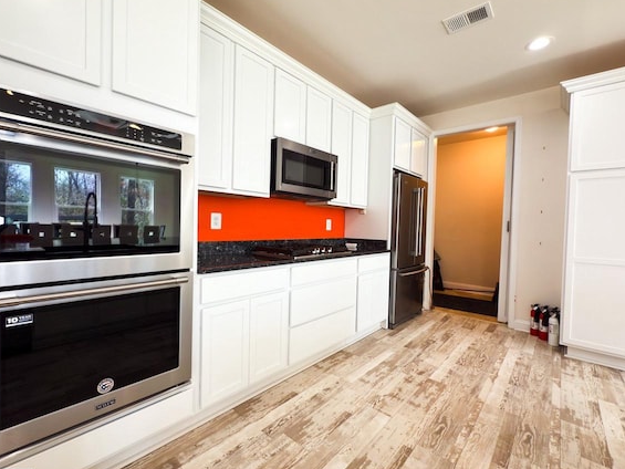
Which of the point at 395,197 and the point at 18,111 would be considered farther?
the point at 395,197

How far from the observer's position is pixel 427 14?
2.21 m

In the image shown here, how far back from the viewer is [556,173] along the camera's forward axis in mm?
3355

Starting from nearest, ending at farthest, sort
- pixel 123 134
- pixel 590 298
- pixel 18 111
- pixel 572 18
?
pixel 18 111 < pixel 123 134 < pixel 572 18 < pixel 590 298

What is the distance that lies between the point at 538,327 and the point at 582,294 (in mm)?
723

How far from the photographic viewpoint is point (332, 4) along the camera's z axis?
6.91 ft

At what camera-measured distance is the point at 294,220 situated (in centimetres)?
309

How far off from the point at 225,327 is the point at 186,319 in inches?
11.2

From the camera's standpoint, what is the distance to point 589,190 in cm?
267

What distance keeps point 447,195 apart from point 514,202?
2.36 metres

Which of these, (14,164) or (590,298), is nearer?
(14,164)

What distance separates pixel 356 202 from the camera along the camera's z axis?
3.33 m

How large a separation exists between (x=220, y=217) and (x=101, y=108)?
1.24 metres

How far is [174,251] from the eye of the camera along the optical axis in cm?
145

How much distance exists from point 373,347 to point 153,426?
6.52ft

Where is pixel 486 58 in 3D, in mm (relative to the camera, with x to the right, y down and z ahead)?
(1574, -1607, 2766)

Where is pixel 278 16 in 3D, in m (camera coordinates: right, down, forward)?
(-0.26, -1.63, 2.21)

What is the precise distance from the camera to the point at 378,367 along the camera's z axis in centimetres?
246

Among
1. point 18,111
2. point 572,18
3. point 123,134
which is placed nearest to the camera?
point 18,111

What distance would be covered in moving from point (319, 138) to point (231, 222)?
3.63ft

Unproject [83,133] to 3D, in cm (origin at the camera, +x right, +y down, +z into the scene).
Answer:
(-90, -40, 113)

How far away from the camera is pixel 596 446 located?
166 cm

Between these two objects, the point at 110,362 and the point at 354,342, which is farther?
the point at 354,342
